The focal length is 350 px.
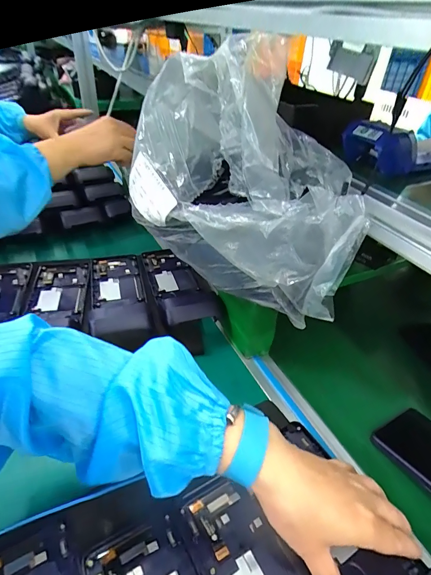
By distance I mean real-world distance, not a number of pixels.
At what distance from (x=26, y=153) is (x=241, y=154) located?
311 mm

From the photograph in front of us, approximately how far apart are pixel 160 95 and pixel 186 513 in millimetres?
444

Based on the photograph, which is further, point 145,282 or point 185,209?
point 145,282

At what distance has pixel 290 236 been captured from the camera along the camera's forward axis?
0.333 meters

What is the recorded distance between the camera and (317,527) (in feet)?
0.807

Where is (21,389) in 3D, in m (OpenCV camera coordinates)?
(-0.122, 0.064, 0.223)

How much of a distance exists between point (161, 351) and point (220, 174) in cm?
28.8

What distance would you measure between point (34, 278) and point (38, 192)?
0.137m

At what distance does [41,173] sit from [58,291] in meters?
0.176

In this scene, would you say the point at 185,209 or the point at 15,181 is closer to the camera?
the point at 185,209

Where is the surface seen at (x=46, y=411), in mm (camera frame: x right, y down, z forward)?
(-115, 84, 240)

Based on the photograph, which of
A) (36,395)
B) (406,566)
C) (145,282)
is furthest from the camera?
(145,282)

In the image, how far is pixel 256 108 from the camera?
361 mm

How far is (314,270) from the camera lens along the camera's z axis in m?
0.349

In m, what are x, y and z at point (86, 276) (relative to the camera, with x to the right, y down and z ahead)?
(-0.213, -0.019, 0.586)

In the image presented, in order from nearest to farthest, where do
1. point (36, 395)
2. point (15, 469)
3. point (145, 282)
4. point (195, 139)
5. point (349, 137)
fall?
point (36, 395) < point (15, 469) < point (195, 139) < point (349, 137) < point (145, 282)

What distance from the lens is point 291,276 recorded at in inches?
14.29

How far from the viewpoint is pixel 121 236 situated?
73.3cm

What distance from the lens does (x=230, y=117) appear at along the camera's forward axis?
370 mm

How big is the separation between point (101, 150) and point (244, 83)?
11.47 inches

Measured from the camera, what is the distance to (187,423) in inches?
9.50

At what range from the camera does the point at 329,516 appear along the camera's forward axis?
24.5 cm
